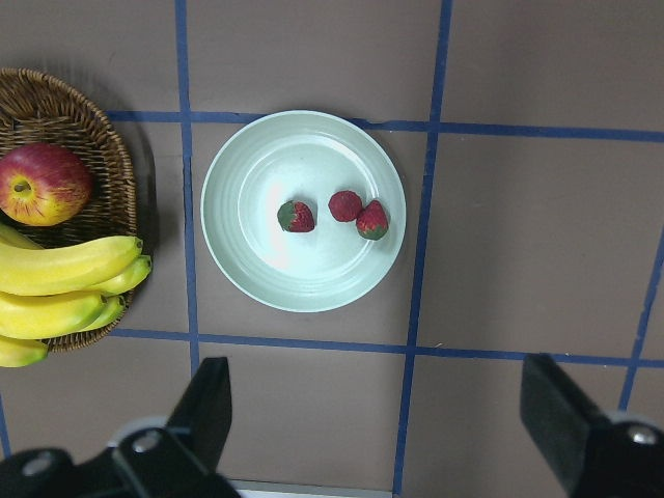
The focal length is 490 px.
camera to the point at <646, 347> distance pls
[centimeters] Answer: 50.7 cm.
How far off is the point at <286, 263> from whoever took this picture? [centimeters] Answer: It's about 49.4 cm away.
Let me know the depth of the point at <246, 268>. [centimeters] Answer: It's about 49.0 cm away.
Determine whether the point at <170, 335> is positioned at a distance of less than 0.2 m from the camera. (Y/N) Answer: N.
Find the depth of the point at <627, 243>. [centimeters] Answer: Maybe 47.7 cm.
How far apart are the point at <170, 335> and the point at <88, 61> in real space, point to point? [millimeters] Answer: About 286 mm apart.
